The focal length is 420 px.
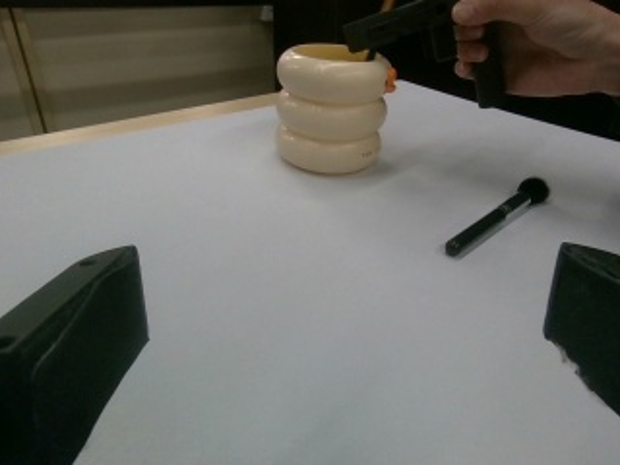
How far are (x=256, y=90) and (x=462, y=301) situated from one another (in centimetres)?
178.4

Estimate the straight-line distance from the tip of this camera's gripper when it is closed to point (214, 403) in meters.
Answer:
0.11

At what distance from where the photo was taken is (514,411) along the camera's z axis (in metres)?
0.20

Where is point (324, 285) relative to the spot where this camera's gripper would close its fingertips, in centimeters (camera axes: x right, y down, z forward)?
(0.1, 2.5, 14.6)

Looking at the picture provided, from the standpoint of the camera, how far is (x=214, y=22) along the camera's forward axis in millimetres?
1601

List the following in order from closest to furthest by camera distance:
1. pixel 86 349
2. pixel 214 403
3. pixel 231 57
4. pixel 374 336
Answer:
pixel 86 349, pixel 214 403, pixel 374 336, pixel 231 57

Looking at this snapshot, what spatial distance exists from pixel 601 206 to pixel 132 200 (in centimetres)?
40.2

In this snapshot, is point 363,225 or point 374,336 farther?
point 363,225

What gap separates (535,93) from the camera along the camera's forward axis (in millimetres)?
359

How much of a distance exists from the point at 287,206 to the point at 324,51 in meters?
0.17

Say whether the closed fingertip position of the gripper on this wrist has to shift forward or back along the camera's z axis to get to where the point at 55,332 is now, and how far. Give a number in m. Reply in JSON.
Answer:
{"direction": "back", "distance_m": 0.052}

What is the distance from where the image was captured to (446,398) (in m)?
0.20

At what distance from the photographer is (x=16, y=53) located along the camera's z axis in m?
1.20

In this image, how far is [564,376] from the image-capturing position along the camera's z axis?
0.21m

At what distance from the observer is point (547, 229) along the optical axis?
33.7 centimetres

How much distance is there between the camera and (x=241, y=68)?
5.828ft

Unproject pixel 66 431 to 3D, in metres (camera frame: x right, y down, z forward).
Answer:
(-0.037, 0.031, 0.063)

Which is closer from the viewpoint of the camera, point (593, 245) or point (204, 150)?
point (593, 245)

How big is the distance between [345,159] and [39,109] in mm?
1334

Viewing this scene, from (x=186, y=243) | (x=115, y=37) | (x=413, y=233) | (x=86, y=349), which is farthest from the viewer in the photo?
(x=115, y=37)

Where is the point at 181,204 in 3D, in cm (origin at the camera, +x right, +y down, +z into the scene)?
(-10.1, -2.2, 32.8)

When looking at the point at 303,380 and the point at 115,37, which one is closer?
the point at 303,380

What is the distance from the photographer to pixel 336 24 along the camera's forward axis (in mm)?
1389

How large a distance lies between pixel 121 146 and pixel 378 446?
0.36m

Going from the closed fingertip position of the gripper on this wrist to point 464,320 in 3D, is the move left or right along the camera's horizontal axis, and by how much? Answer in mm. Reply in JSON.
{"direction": "right", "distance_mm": 81}

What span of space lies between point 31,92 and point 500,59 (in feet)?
4.59

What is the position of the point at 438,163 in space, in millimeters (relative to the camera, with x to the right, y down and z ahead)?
(131, -70, 431)
